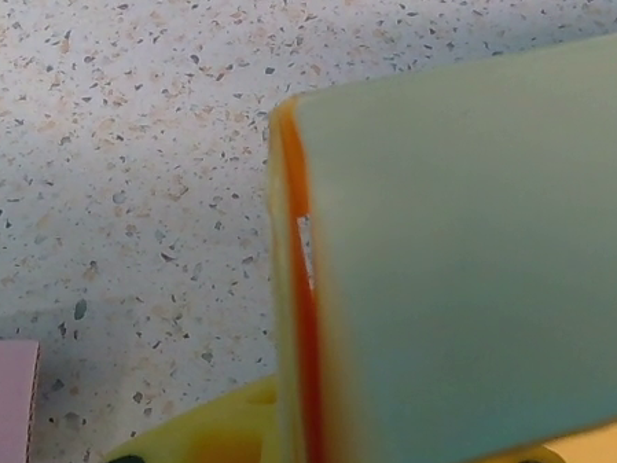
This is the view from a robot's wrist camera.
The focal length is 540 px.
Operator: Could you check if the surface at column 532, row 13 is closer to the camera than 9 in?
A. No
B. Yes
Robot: B
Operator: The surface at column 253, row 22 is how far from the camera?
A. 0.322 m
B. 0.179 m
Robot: B
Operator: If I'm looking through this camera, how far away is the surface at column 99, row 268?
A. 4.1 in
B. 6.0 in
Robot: B
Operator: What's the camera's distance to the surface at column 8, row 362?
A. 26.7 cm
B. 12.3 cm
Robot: B
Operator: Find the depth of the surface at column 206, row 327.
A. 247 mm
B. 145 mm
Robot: B
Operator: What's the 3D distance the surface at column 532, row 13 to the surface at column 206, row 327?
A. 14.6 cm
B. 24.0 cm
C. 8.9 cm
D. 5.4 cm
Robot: A
